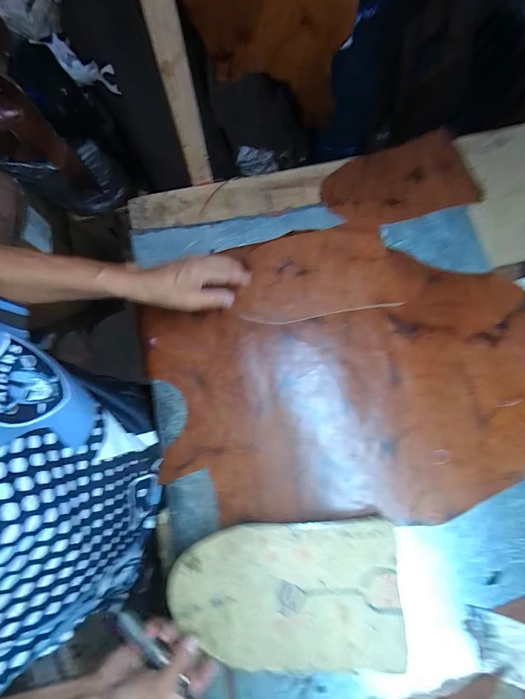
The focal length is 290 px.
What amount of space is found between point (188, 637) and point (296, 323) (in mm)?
442

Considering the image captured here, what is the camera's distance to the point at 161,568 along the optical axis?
418 mm

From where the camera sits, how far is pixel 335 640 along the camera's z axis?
1.175 ft

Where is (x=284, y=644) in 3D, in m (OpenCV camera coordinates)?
(0.027, 0.356, 0.350)

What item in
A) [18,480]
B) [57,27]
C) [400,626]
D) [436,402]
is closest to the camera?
[18,480]

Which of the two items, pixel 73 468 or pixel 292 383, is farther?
pixel 292 383

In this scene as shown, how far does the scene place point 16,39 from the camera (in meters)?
0.900

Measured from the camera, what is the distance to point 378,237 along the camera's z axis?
529 millimetres

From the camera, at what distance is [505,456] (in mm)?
460

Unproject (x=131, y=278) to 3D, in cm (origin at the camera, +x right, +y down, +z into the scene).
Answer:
(-17.0, -9.2, 37.7)

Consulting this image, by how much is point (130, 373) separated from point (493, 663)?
67.7 cm

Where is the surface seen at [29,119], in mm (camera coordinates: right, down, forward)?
(-757, -751, 945)

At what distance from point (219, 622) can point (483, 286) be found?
65.8 cm

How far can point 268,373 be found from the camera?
47.8 centimetres

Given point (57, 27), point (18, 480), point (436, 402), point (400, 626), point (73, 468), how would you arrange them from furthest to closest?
point (57, 27), point (436, 402), point (400, 626), point (73, 468), point (18, 480)

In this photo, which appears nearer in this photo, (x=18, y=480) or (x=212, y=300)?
(x=18, y=480)

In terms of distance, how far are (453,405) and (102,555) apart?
521 millimetres

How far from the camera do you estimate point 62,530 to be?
9.29 inches

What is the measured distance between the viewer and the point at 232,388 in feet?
1.546

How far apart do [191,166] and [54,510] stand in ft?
1.764

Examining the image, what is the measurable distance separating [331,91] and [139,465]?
53.09 inches

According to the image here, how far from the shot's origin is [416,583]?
0.420m

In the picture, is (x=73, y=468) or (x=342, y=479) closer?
(x=73, y=468)
